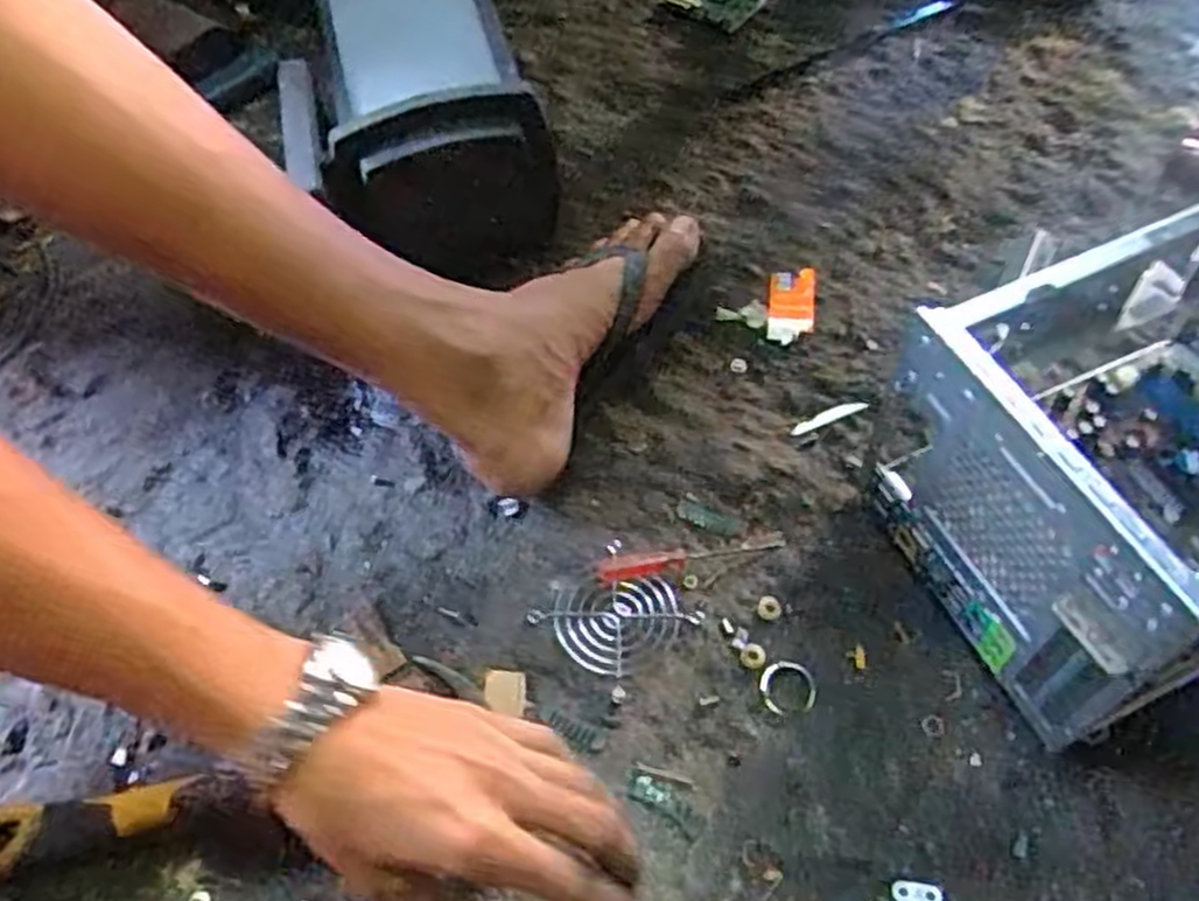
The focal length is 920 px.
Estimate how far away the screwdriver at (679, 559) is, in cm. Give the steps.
Edges: (593, 573), (783, 539)
True size across the view ~ 12.2 cm
Apparent size = sqrt((783 - 593)**2 + (573 - 539)**2) = 193 px
Depth = focal length * true size / apparent size = 920 * 12.2 / 193 = 58.2 cm
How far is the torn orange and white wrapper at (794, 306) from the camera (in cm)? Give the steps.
Edges: (789, 271), (785, 345)
True size across the view ~ 5.6 cm
Apparent size = sqrt((789 - 785)**2 + (345 - 271)**2) = 74 px
Depth = focal length * true size / apparent size = 920 * 5.6 / 74 = 69.6 cm
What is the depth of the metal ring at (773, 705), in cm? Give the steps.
Edges: (758, 688), (817, 688)
True size across the view ~ 3.6 cm
Apparent size = 817 - 758 = 59 px
Depth = focal length * true size / apparent size = 920 * 3.6 / 59 = 56.1 cm
